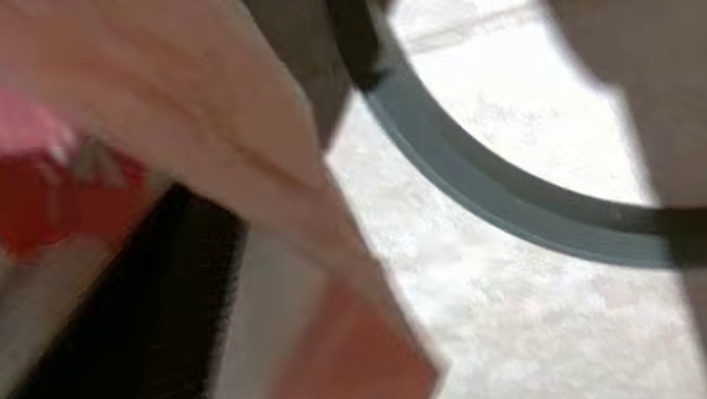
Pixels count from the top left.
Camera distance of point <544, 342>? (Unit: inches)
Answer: About 15.0 inches.
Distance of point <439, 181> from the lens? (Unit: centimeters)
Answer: Estimated at 31.5 centimeters.
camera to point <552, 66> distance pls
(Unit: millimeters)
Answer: About 284 millimeters from the camera.
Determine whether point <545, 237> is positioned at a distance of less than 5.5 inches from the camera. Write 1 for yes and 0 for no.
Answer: 0
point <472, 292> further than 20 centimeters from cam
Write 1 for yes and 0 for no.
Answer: 1
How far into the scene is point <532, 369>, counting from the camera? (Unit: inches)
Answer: 15.5 inches from the camera.
